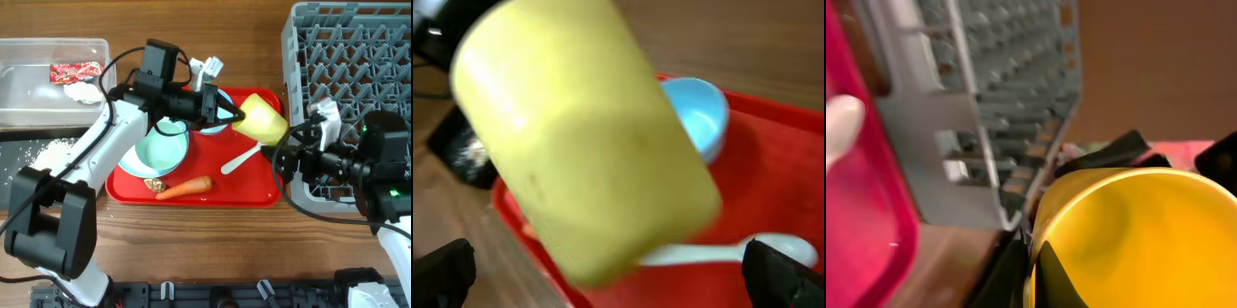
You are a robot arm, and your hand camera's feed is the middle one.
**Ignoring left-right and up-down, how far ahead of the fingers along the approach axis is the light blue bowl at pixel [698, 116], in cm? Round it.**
26 cm

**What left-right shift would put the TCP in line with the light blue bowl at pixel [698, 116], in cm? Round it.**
11 cm to the right

